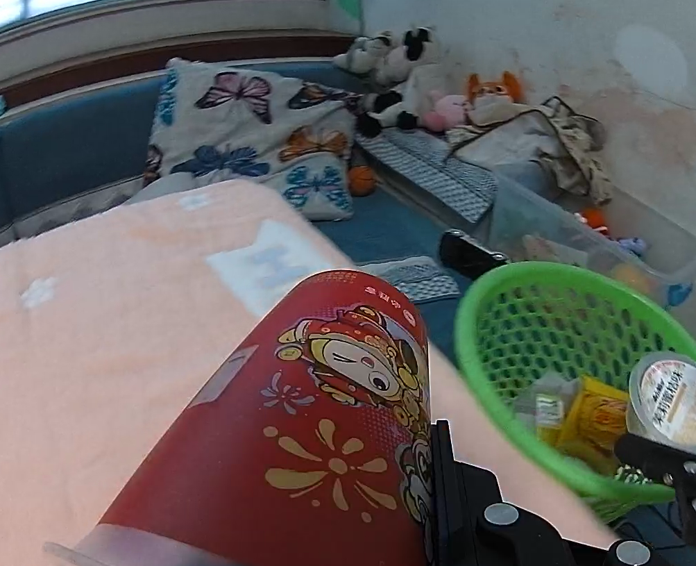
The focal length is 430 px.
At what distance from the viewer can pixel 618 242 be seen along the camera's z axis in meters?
0.79

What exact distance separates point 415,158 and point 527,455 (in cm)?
101.4

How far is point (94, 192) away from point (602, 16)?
4.460 ft

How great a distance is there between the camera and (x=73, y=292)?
0.34m

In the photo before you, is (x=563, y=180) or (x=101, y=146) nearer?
(x=563, y=180)

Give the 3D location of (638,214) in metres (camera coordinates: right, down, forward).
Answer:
(0.650, -0.175, 0.803)

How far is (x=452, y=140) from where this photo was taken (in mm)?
1049

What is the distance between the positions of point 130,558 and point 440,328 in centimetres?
75.5

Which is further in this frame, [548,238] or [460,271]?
[460,271]

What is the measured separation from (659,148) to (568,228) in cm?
34.9

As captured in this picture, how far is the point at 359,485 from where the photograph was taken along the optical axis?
7.0 cm

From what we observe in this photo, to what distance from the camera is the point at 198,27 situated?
151.8 centimetres

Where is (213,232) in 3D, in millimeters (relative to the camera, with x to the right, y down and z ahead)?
(-143, -55, 435)

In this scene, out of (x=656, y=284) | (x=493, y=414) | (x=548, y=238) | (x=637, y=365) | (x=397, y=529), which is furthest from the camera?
(x=548, y=238)

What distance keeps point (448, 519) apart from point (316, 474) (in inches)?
1.11

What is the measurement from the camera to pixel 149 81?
99.2cm

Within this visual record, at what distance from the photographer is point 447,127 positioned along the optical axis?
3.627ft

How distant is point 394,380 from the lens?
100 millimetres

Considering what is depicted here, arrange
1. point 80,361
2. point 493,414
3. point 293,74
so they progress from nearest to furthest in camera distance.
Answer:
point 493,414 → point 80,361 → point 293,74

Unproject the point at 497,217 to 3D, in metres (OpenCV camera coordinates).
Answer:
(0.312, -0.142, 0.857)

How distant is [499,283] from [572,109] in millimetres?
793

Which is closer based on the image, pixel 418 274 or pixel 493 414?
pixel 493 414

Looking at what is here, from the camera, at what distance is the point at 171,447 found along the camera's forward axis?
0.07m
